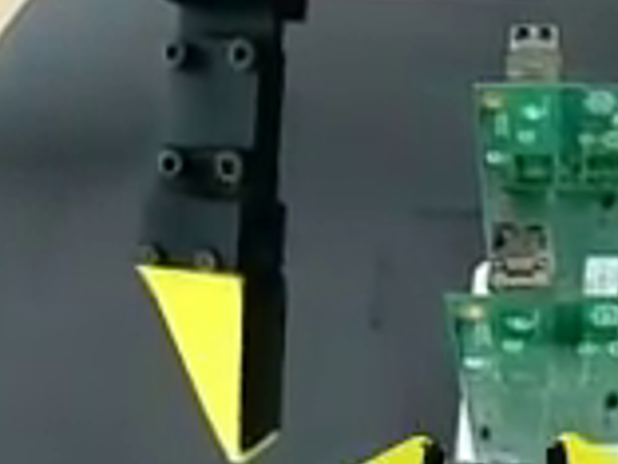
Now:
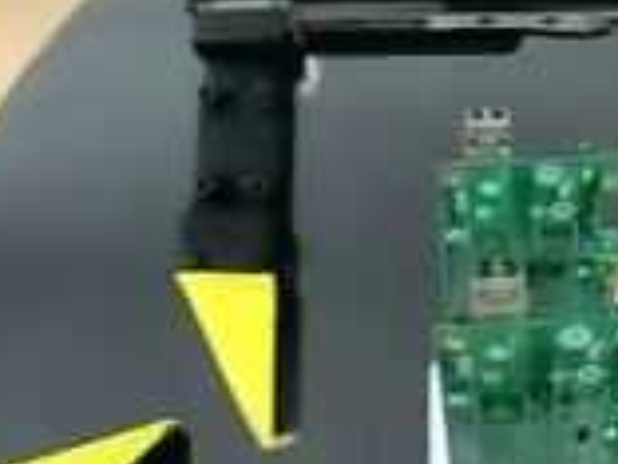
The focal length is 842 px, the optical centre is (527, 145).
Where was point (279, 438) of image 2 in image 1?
[249, 450]
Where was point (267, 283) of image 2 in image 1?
[235, 284]
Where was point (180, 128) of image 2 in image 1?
out of view
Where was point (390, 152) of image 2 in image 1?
[451, 26]
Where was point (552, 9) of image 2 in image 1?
out of view
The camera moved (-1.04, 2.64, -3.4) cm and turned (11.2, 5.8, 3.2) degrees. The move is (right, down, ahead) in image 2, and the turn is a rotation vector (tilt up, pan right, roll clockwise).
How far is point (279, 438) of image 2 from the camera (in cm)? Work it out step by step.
Same point in image 1: (249, 450)
Lens distortion: too large to triangulate
Depth by eye ~ 15.5 cm
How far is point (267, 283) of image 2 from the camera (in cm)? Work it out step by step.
Same point in image 1: (235, 284)
Lens distortion: too large to triangulate
Depth by eye ~ 16.1 cm
